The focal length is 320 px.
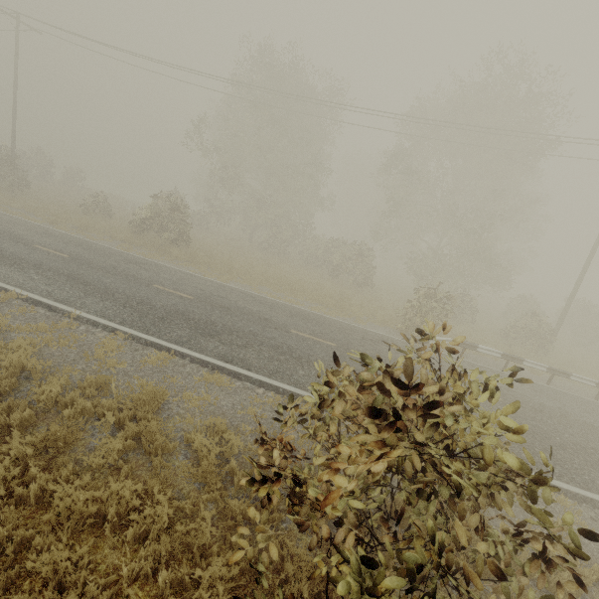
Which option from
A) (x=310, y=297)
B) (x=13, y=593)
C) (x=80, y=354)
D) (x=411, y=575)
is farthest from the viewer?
(x=310, y=297)

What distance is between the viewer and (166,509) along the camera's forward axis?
13.5ft

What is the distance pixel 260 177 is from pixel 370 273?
49.1 ft

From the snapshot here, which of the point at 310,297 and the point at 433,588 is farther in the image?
the point at 310,297

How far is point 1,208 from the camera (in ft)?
63.6

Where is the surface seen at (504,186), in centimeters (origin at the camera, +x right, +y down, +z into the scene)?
(1699, -940, 2684)

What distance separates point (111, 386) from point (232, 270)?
508 inches

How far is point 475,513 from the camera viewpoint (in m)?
2.91

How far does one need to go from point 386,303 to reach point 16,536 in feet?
63.2

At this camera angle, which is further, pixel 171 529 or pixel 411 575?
pixel 171 529

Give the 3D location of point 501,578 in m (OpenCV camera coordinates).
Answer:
(1.68, 2.33, 2.65)

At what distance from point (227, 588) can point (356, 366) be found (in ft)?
23.8

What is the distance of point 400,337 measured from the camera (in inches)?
616

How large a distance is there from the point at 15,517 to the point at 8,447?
44.7 inches

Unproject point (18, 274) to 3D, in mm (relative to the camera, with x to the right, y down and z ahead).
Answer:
(-9376, -828, 10454)

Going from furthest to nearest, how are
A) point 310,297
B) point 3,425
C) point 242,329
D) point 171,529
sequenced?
point 310,297 → point 242,329 → point 3,425 → point 171,529

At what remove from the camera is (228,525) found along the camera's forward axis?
4.63 metres

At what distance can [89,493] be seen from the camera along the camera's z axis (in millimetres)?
4177

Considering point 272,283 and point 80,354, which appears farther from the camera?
point 272,283

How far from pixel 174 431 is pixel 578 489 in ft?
30.3

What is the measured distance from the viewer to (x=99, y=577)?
3807 millimetres

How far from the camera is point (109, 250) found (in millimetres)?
15966
